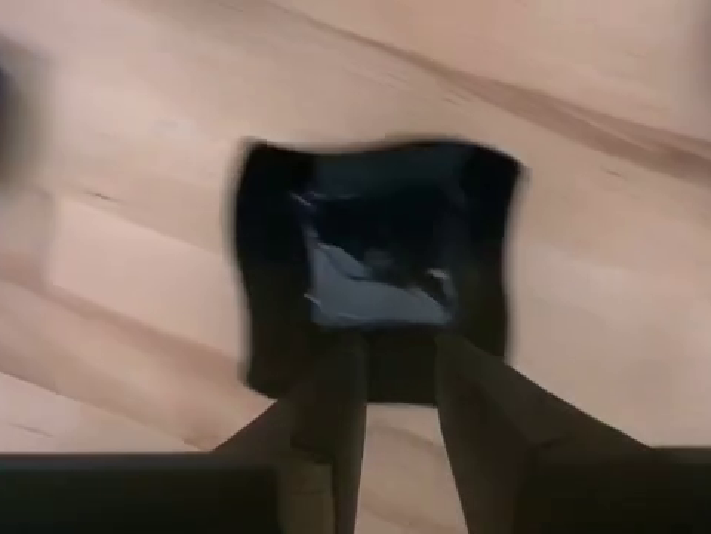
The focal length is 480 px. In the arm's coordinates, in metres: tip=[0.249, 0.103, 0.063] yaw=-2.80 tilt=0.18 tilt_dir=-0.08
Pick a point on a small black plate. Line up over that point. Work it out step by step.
Small black plate: at (376, 254)
Where the gripper would land: (417, 266)
Gap right in the picture ≈ -0.015 m
Gap up in the picture ≈ 0.003 m
Picture right, in the arm's axes = (cos(yaw), sin(yaw)) = (cos(-2.80), sin(-2.80)) = (-0.942, -0.335)
Picture up, in the arm's axes = (-sin(yaw), cos(yaw)) = (0.335, -0.942)
Move = gap right · picture right + gap up · picture up = -0.015 · (-0.942, -0.335) + 0.003 · (0.335, -0.942) = (0.015, 0.002) m
Goal = tip + move = (0.249, 0.103) + (0.015, 0.002) = (0.264, 0.105) m
Distance to move = √(0.015² + 0.002²) = 0.015 m
Lined up before the move (within 0.02 m)? 0.015 < 0.02, so yes
